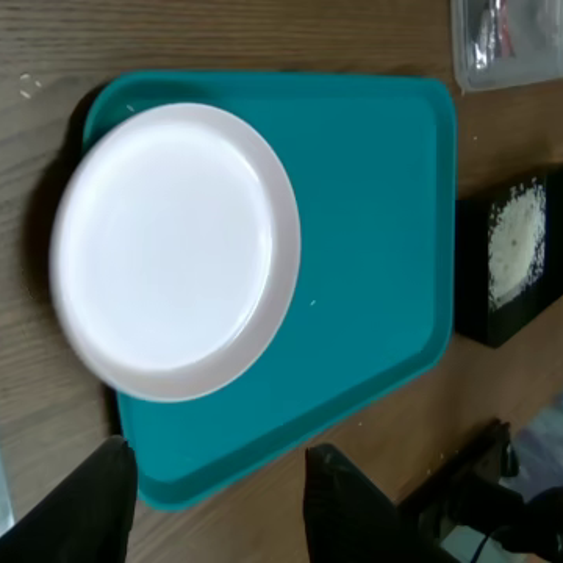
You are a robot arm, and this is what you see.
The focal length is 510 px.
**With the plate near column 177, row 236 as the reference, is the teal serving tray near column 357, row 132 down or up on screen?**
up

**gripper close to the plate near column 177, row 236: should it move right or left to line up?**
left

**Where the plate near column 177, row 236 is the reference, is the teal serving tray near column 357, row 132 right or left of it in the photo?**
right

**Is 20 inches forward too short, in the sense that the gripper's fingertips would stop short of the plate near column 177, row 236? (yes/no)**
No.

